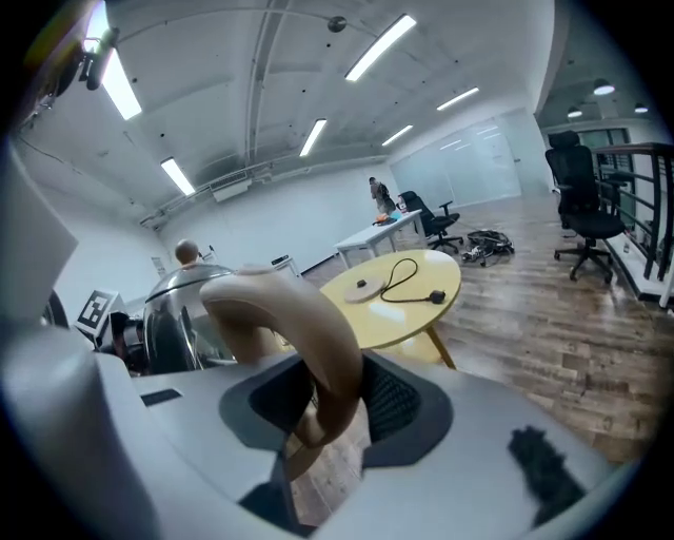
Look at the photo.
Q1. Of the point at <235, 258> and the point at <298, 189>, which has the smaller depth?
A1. the point at <235, 258>

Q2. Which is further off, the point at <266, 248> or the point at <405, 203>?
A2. the point at <266, 248>

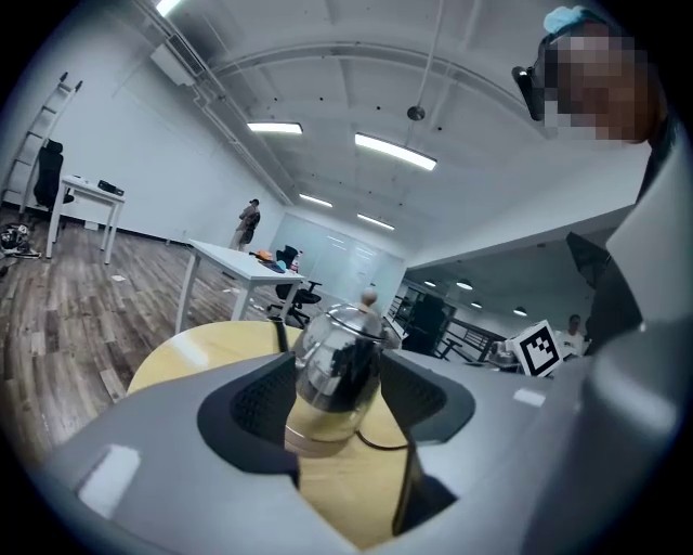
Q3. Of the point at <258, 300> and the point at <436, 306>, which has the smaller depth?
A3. the point at <436, 306>

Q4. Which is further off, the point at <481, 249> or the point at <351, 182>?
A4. the point at <351, 182>

